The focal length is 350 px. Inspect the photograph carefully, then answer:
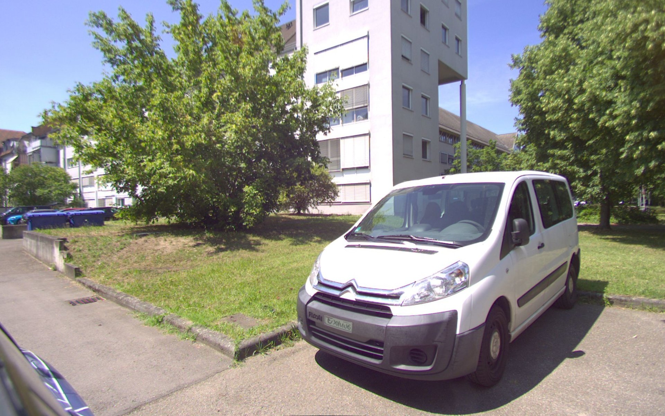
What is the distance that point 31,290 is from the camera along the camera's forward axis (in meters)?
6.92

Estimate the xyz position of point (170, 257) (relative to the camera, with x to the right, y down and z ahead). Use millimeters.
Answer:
(-3751, 1175, 8276)

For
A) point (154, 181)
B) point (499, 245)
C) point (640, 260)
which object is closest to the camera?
point (499, 245)

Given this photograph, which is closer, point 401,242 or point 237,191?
point 401,242

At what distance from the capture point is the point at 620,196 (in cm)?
1400

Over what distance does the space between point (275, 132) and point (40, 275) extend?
22.4 ft

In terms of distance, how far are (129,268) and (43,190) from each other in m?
49.3

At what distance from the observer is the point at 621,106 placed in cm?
951

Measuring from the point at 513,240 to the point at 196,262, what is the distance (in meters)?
6.74

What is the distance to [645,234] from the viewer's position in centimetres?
1464

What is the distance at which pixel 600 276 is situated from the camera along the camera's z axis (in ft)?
20.3

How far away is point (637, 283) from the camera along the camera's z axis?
550cm

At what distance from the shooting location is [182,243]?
9.13 m

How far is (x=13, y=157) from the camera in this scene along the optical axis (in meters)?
61.1

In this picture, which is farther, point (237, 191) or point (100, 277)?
point (237, 191)

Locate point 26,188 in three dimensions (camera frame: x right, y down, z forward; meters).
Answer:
(-39.18, -2.27, 45.03)

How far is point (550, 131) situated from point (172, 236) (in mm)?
16216

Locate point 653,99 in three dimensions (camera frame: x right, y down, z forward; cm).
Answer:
(792, -254, 839)

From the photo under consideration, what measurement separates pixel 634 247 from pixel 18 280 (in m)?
16.5

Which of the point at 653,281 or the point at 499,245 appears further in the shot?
the point at 653,281

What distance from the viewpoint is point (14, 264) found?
1002 centimetres

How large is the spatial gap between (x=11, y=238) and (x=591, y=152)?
27579mm

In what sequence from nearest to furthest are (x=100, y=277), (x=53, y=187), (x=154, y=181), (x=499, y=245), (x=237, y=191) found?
(x=499, y=245) → (x=100, y=277) → (x=154, y=181) → (x=237, y=191) → (x=53, y=187)
